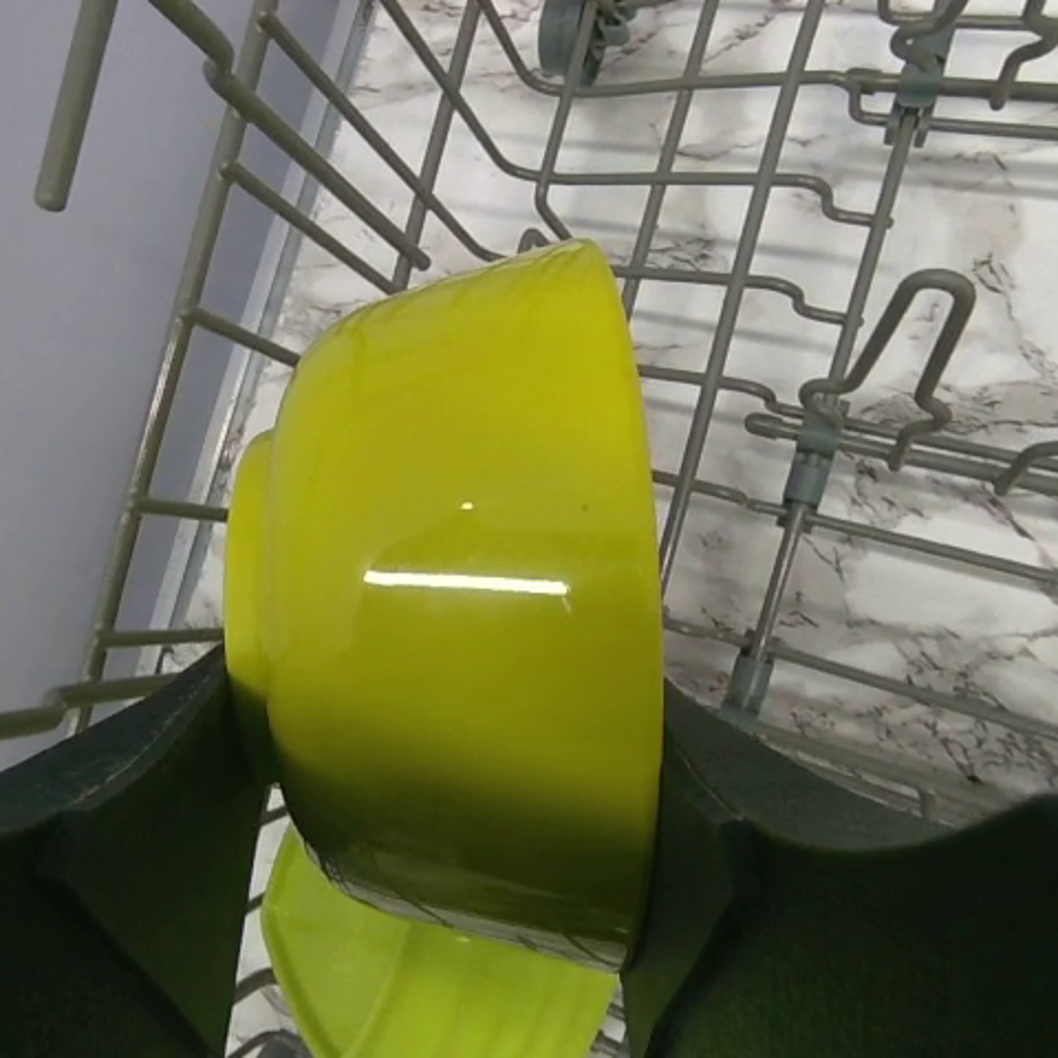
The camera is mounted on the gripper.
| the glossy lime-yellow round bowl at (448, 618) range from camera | 9.2 cm. |
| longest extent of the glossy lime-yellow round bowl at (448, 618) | 8.3 cm. |
